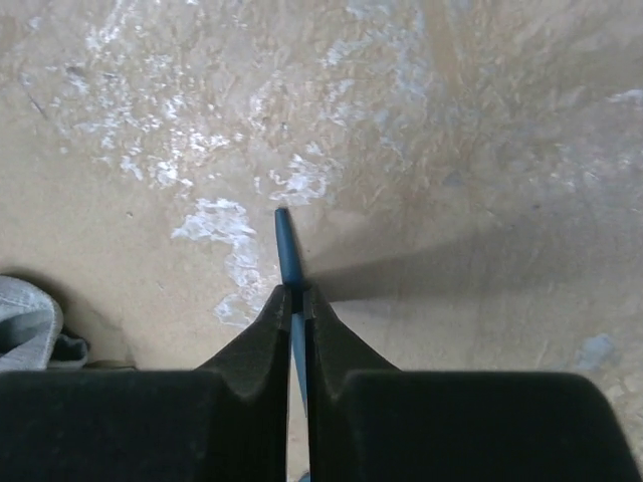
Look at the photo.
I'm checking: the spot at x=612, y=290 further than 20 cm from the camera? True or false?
false
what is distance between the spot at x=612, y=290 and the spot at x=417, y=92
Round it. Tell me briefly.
It comes to 8 cm.
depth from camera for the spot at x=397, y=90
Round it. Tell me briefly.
It's about 11 cm away.
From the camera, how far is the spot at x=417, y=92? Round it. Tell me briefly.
11 cm.
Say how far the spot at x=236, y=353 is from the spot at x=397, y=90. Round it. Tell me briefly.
Somewhere around 7 cm.
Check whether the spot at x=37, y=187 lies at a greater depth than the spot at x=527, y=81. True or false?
true
